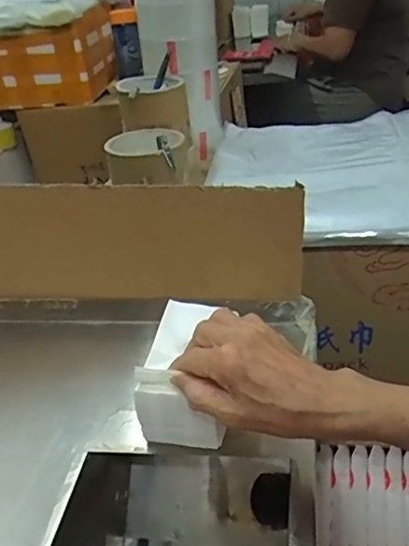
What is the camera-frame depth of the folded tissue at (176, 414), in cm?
42.5
